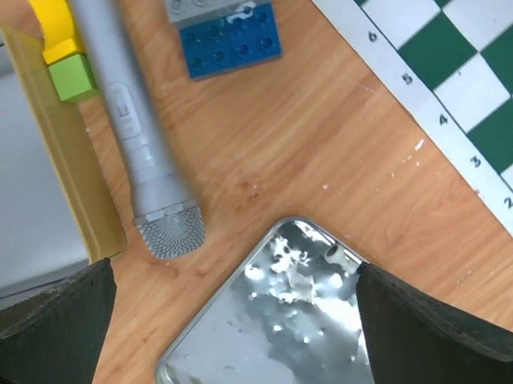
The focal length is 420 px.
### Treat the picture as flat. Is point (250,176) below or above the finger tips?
Above

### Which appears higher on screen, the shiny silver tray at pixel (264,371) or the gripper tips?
The gripper tips

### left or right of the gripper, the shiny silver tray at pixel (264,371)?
Right

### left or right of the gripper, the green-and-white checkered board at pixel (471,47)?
Right

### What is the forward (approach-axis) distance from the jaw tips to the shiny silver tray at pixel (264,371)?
3.9 cm

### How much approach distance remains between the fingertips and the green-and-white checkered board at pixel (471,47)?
18.2 cm

